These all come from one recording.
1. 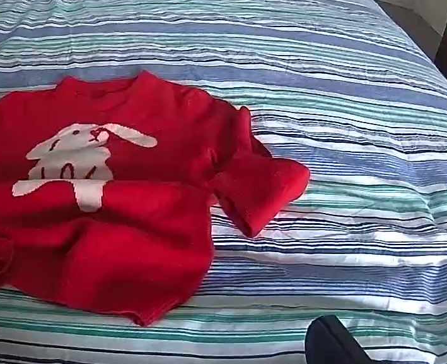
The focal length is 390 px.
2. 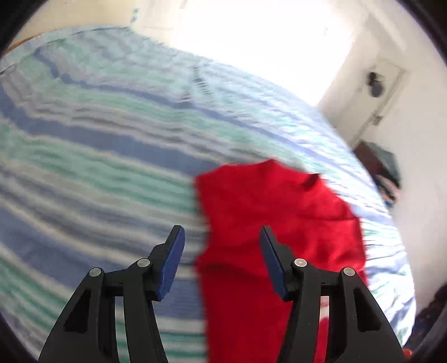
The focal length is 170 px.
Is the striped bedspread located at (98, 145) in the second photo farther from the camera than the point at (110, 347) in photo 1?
No

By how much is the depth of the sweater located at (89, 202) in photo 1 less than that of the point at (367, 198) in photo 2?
0.113 metres

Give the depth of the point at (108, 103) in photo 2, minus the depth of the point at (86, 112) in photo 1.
-0.254 metres

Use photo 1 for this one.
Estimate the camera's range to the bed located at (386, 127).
0.612 metres

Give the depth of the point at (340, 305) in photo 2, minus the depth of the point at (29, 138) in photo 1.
-0.456 metres

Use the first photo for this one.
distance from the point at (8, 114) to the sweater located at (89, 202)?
0.261 metres

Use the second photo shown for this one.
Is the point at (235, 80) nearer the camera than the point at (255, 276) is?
No

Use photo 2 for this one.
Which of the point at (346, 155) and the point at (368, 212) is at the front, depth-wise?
The point at (368, 212)

